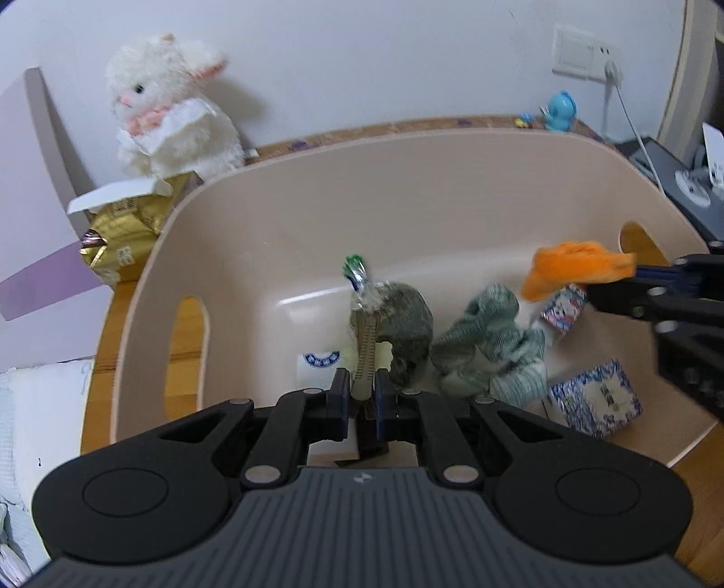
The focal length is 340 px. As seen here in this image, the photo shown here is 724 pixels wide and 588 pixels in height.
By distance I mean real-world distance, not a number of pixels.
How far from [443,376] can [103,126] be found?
55.3 cm

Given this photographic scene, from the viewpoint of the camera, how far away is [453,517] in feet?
0.156

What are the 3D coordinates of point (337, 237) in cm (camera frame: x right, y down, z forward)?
(-1.8, -4.1, 23.5)

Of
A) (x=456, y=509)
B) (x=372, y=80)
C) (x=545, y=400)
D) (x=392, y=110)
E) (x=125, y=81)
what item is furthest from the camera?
(x=392, y=110)

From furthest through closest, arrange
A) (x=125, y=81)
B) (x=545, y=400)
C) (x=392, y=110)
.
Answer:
(x=392, y=110) > (x=125, y=81) > (x=545, y=400)

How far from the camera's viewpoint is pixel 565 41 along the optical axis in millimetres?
359

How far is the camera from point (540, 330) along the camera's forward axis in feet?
0.666

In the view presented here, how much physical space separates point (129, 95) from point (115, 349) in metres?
0.272

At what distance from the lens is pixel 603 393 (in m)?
0.170

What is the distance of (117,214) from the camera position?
27.6 cm

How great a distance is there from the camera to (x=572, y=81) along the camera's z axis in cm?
42.1

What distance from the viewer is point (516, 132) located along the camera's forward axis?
189 mm

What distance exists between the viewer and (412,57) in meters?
0.387

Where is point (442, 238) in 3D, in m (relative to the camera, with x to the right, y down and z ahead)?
(0.060, -0.043, 0.249)

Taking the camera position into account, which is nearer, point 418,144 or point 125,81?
point 418,144

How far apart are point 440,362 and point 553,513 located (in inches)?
5.76

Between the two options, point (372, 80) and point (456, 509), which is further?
point (372, 80)

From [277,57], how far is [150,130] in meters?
0.196

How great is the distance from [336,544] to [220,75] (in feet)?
1.632

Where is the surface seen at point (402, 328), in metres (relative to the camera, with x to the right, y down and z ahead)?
(0.024, 0.020, 0.208)

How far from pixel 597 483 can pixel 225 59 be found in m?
0.426

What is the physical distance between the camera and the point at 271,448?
6.9cm

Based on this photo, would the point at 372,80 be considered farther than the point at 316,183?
Yes
